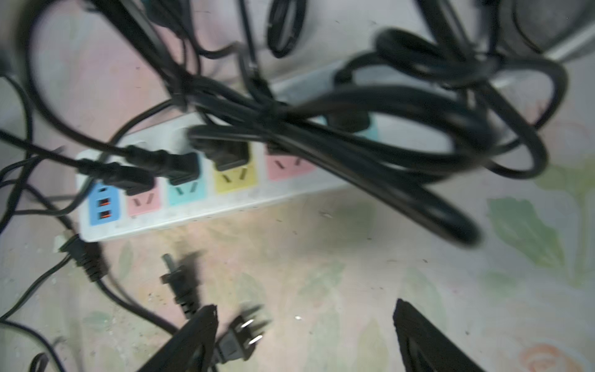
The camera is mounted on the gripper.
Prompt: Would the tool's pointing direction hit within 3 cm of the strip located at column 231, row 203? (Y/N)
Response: N.

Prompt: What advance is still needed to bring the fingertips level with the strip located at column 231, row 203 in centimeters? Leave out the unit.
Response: 6.8

